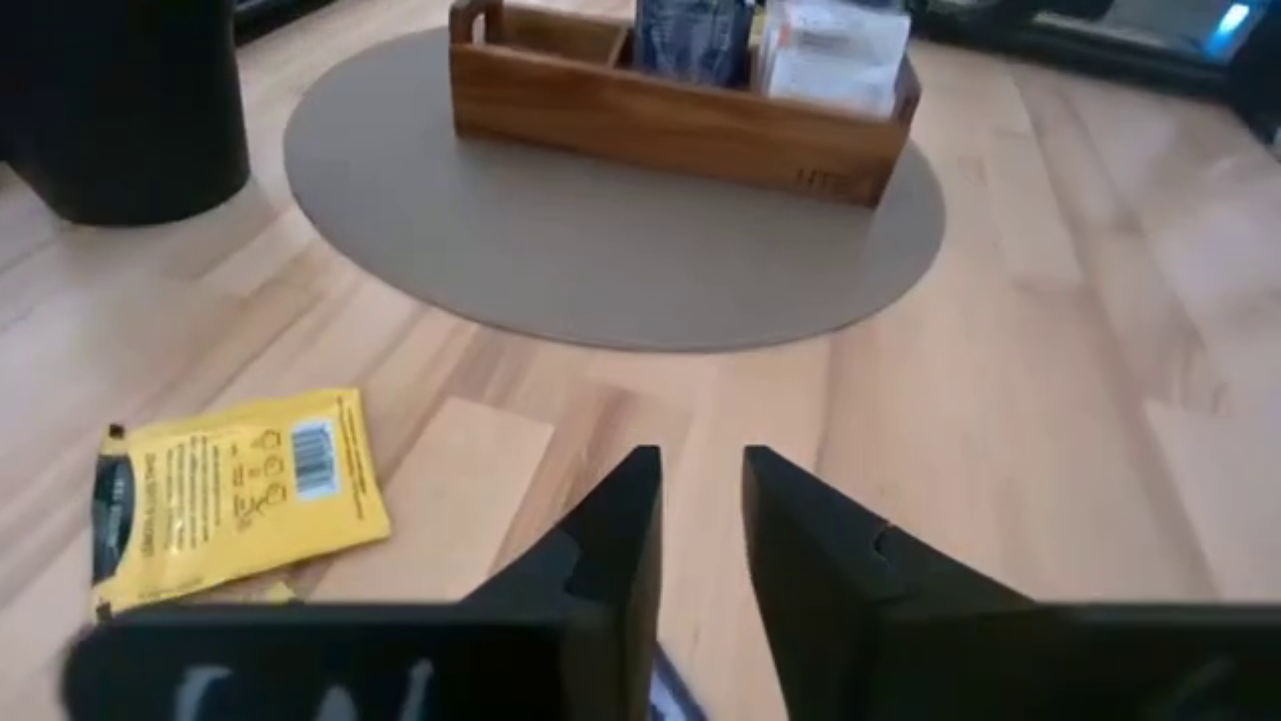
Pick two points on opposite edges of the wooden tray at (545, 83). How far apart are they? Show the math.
Real size ≈ 23.8 cm
Edge pixels: (452, 69), (907, 135)
Size in the image = √((907 - 452)² + (135 - 69)²) = 460 px
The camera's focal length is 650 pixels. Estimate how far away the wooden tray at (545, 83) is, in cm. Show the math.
Distance from the camera = focal length · real size / size in the image = 650 · 23.8 / 460 = 33.6 cm
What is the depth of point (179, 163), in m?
0.269
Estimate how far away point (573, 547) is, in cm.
7.0
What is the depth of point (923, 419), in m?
0.255
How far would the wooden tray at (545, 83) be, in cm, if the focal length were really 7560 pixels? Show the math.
Distance from the camera = focal length · real size / size in the image = 7560 · 23.8 / 460 = 391.1 cm
